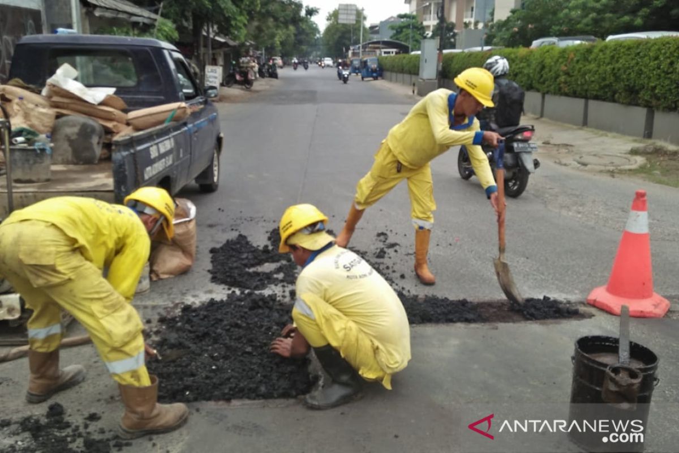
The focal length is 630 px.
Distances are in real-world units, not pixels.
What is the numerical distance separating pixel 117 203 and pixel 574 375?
3.06 metres

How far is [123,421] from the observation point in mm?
3090

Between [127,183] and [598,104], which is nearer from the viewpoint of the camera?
[127,183]

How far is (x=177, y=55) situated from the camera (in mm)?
7203

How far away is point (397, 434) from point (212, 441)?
92cm

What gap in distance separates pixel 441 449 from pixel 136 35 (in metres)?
15.4

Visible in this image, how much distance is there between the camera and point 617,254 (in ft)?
15.7

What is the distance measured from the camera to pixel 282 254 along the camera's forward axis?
19.3 feet

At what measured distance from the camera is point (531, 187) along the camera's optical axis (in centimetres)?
934

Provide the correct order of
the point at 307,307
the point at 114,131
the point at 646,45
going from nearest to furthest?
the point at 307,307, the point at 114,131, the point at 646,45

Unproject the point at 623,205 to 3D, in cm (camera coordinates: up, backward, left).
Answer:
(27, -816, -368)

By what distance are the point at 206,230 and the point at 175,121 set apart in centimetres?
132

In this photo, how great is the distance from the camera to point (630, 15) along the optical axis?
75.7ft

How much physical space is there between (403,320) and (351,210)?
95.5 inches

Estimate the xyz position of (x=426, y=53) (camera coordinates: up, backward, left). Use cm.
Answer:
(857, -3122, -433)

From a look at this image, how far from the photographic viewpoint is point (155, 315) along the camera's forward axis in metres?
4.53

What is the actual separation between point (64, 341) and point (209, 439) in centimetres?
149

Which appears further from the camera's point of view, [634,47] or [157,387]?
[634,47]

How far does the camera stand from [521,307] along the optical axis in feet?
15.4

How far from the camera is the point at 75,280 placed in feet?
9.23

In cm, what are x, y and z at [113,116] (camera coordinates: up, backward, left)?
(100, -575, 206)

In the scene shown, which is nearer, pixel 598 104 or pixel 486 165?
pixel 486 165

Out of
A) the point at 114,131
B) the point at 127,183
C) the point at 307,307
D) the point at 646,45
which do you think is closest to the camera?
the point at 307,307
